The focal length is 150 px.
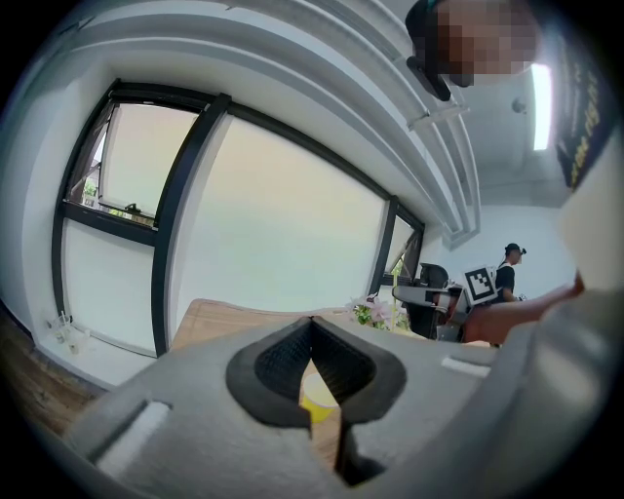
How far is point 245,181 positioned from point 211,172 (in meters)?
0.207

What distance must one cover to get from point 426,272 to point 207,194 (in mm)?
1650

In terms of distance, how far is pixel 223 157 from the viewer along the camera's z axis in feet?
2.338

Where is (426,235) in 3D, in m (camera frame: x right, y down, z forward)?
(1.644, -0.180, 1.820)

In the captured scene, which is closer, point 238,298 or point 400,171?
point 238,298

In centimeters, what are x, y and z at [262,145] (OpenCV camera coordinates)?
(-31.9, -65.6, 81.0)

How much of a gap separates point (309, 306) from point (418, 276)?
1667 millimetres

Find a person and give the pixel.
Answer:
[509, 273]

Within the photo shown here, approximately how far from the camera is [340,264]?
122.9 centimetres

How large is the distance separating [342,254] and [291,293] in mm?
529

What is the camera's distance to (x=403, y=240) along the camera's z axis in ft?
6.240

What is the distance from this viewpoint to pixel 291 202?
953mm

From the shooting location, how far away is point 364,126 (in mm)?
768

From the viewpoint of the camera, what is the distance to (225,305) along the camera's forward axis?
0.502 m

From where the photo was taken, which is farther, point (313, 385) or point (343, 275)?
point (343, 275)

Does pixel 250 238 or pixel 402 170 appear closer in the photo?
pixel 250 238

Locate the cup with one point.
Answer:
(317, 400)

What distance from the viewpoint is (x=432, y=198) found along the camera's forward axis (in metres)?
1.417

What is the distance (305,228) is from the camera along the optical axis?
1.028 m
